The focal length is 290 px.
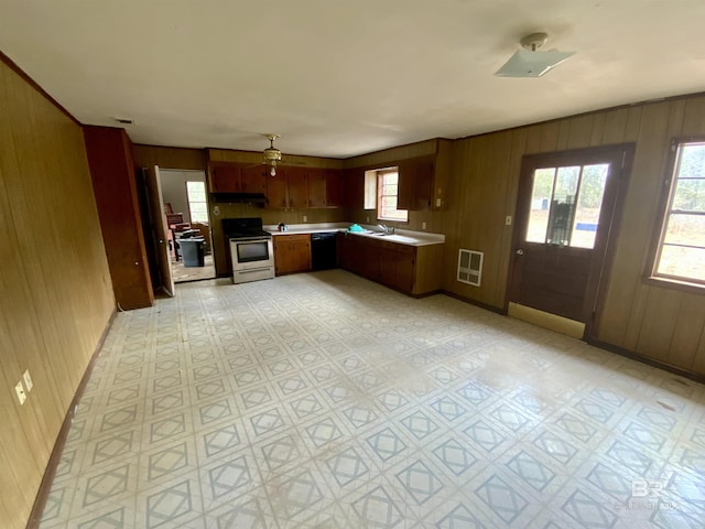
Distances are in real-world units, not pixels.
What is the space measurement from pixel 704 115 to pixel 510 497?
3.30 metres

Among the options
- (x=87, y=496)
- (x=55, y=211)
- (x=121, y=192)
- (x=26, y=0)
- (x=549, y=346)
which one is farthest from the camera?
(x=121, y=192)

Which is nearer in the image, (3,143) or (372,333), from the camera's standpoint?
(3,143)

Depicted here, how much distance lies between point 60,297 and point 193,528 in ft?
6.56

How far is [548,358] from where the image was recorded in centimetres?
291

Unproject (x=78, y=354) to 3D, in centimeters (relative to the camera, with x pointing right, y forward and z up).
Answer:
(-231, 248, -76)

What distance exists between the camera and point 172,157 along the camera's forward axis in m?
5.08

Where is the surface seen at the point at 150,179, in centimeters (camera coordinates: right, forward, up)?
(-309, 449, 130)

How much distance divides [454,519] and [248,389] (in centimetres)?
170

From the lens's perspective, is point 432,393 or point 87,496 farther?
point 432,393

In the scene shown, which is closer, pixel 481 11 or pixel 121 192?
pixel 481 11

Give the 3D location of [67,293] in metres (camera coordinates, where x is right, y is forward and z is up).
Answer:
(-2.35, 2.43, -0.24)

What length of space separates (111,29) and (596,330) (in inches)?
182

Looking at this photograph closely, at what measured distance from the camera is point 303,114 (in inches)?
123

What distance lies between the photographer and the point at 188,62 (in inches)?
75.4

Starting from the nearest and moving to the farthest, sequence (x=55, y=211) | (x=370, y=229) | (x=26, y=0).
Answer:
(x=26, y=0), (x=55, y=211), (x=370, y=229)

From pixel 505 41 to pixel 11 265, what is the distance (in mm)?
3055

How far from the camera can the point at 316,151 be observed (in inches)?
222

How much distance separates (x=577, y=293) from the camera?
328cm

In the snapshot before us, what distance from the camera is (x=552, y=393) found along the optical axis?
2387 millimetres

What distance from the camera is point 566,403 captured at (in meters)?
2.28

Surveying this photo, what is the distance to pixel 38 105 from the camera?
2.30 m

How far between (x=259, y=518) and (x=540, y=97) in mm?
3642
